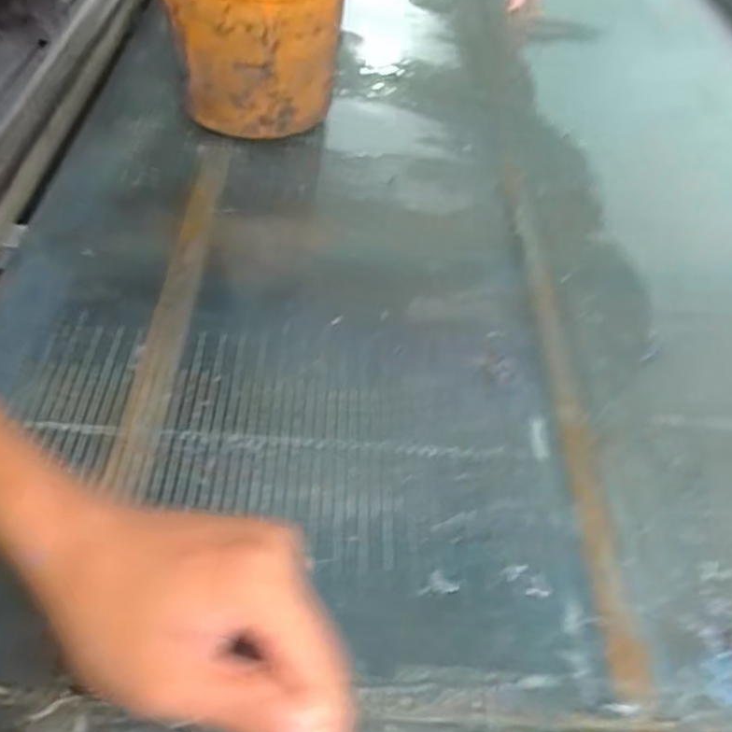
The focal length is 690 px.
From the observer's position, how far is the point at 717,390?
2.274 feet

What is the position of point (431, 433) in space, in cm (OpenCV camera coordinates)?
(5.9, 6.1, 63.2)

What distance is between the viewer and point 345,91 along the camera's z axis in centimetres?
109.9

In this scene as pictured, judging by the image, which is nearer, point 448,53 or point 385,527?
point 385,527

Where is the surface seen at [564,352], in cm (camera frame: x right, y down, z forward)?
(20.4, -1.4, 71.7)

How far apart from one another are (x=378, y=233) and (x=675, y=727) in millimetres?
579

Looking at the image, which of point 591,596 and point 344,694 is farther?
point 591,596

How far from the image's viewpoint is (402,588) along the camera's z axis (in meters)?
0.538

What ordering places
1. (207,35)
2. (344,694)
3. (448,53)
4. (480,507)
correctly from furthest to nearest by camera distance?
(448,53), (207,35), (480,507), (344,694)

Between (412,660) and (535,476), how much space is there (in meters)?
0.197

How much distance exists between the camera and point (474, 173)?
94.2 cm

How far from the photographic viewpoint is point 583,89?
126.8cm

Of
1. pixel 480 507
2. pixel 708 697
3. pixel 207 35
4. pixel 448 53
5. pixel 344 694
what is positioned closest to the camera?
pixel 344 694

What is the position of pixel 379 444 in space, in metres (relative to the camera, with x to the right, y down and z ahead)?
(0.012, 0.070, 0.623)

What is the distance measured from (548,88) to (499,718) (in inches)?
45.07

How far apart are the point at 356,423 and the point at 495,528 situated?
15.2 cm

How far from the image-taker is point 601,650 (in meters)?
0.523

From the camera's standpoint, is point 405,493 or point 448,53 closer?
point 405,493

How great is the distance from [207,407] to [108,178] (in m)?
0.391

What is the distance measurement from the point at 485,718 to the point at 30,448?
35.4cm

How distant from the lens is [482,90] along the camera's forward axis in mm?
1050

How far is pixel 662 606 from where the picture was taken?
549mm

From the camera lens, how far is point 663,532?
23.33 inches
